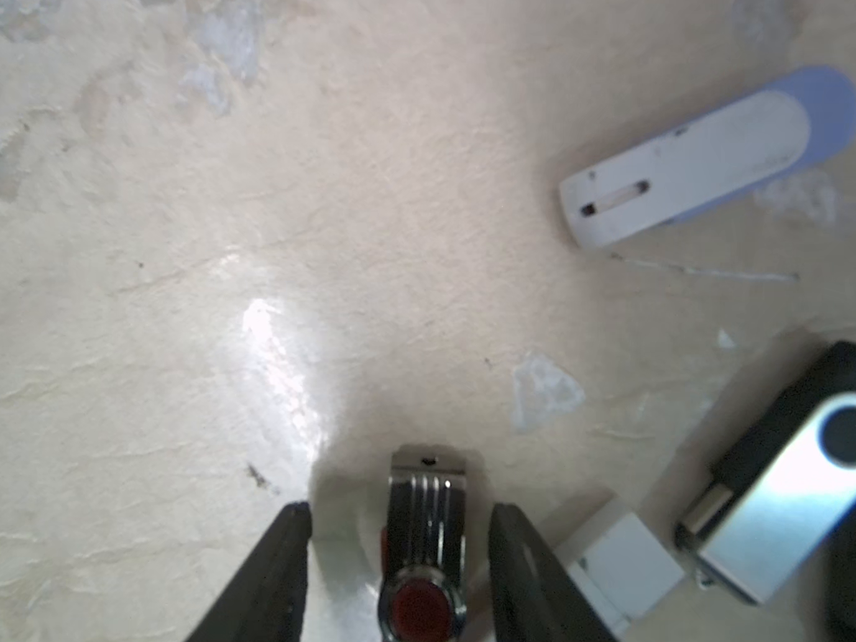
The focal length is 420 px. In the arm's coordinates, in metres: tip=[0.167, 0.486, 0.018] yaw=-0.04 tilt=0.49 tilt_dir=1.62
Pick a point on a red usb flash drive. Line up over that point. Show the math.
Red usb flash drive: pixel (428, 562)
Going straight down, the gripper lands at: (402, 532)
Gap right in the picture ≈ 0.005 m
Gap up in the picture ≈ -0.004 m
Picture right, in the arm's axes = (cos(yaw), sin(yaw)) = (cos(-0.04), sin(-0.04)) = (0.999, -0.040)
Picture up, in the arm's axes = (-sin(yaw), cos(yaw)) = (0.040, 0.999)
Move = gap right × picture right + gap up × picture up = 0.005 × (0.999, -0.040) + (-0.004) × (0.040, 0.999) = (0.005, -0.004) m
Target = tip + move = (0.167, 0.486) + (0.005, -0.004) = (0.172, 0.482) m
Length of the move = √(0.005² + (-0.004)²) = 0.006 m
Lined up before moving (within 0.02 m)? 0.006 < 0.02, so yes
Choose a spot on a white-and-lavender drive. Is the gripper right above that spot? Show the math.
White-and-lavender drive: pixel (715, 156)
Going straight down, the gripper lands at: (402, 532)
Gap right in the picture ≈ 0.064 m
Gap up in the picture ≈ 0.078 m
Picture right, in the arm's axes = (cos(yaw), sin(yaw)) = (cos(-0.04), sin(-0.04)) = (0.999, -0.040)
Picture up, in the arm's axes = (-sin(yaw), cos(yaw)) = (0.040, 0.999)
Move = gap right × picture right + gap up × picture up = 0.064 × (0.999, -0.040) + 0.078 × (0.040, 0.999) = (0.067, 0.075) m
Target = tip + move = (0.167, 0.486) + (0.067, 0.075) = (0.234, 0.561) m
Length of the move = √(0.067² + 0.075²) = 0.101 m
Lined up (within 0.02 m)? 0.101 ≥ 0.02, so no
